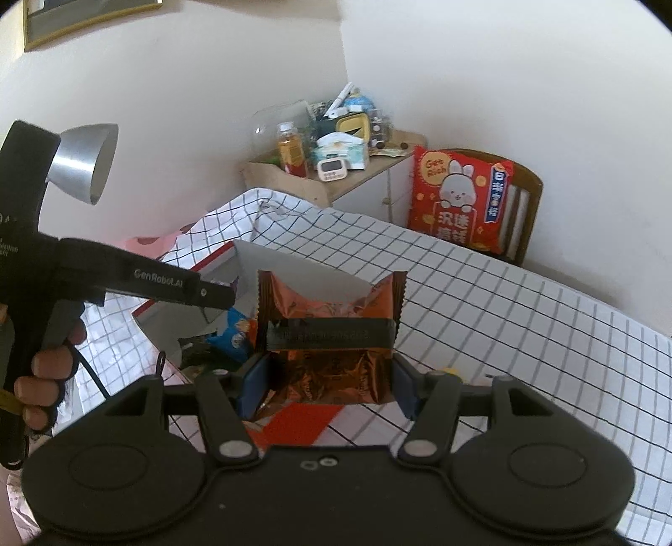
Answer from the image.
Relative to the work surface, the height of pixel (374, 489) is 0.280 m.
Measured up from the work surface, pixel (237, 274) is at 0.044 m.
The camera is 0.337 m above the work surface.
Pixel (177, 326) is 0.038 m above the work surface.
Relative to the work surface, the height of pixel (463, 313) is 0.000 m.
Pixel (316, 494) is 0.282 m above the work surface.
